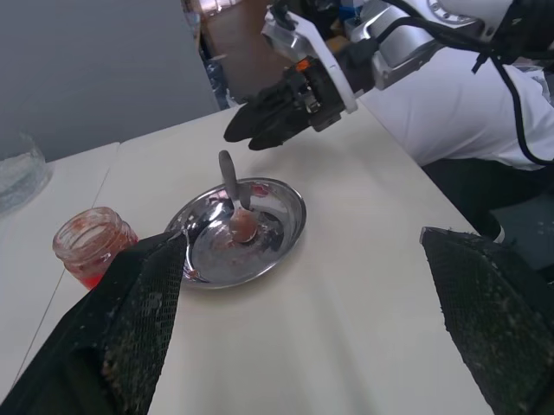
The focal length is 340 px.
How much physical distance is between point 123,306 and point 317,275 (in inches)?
9.16

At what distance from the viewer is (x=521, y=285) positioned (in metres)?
0.064

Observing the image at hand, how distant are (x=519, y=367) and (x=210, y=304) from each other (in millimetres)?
251

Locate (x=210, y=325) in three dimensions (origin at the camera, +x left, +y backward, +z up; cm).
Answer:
(5.2, -27.2, -9.1)

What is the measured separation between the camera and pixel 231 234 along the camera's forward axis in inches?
13.18

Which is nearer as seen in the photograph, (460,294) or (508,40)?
(460,294)

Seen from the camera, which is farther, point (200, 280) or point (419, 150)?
point (419, 150)

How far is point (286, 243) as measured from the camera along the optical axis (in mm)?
302

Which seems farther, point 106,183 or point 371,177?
point 106,183

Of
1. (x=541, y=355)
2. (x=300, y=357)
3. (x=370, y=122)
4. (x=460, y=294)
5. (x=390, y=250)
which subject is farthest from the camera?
(x=370, y=122)

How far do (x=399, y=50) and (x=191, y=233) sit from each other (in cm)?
25.1

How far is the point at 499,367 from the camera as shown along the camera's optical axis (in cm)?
6.7

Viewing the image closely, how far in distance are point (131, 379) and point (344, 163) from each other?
35.0 centimetres

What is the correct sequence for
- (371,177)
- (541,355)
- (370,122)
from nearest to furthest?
(541,355)
(371,177)
(370,122)

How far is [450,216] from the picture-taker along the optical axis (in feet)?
0.971

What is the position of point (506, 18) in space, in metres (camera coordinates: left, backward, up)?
(-0.173, -0.254, 0.145)

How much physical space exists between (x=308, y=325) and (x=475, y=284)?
19.1 cm

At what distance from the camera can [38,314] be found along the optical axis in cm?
32.5

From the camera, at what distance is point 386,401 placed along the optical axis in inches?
7.94

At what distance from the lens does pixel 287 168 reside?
1.333ft

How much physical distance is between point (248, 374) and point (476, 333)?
193 mm

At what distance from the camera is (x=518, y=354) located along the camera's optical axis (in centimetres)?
6.2

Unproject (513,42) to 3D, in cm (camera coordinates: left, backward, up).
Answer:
(-18.4, -26.1, 13.1)
